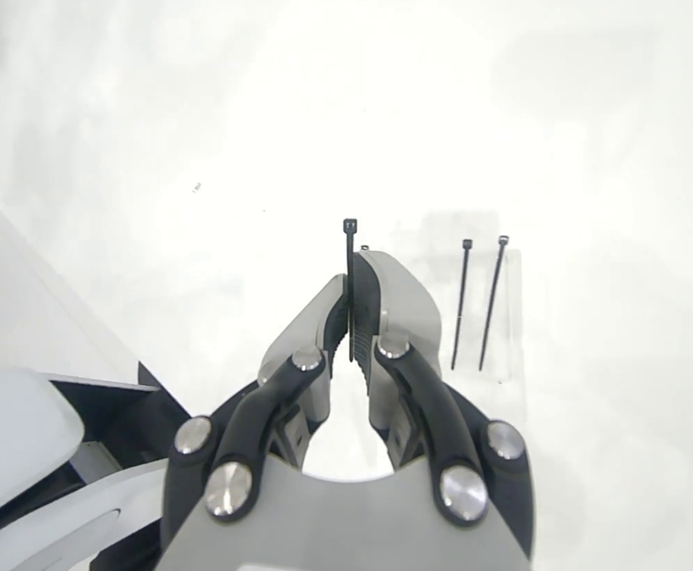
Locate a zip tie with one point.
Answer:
(349, 245)

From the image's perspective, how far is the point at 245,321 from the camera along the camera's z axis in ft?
0.92

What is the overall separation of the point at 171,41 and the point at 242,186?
147mm

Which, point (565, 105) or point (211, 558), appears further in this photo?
point (565, 105)

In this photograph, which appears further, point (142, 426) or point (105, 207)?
point (142, 426)

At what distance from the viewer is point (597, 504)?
19.2cm

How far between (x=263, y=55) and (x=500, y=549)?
0.984ft

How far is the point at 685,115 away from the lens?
147mm

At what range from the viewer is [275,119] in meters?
0.24

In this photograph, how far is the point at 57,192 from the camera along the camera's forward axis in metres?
0.36

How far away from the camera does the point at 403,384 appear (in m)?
0.08

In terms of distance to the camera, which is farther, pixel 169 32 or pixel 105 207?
pixel 105 207

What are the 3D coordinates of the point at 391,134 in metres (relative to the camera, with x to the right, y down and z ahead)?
(0.031, -0.104, 0.204)

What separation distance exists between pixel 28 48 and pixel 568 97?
53.8cm

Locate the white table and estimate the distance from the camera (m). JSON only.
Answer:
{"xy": [294, 103], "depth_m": 0.228}

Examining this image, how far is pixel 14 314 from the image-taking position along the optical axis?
186.5 centimetres

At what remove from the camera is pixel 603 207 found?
0.17 m

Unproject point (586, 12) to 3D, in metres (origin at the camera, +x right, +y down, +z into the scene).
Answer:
(0.127, -0.144, 0.155)

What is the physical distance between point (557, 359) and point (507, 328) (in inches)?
1.25
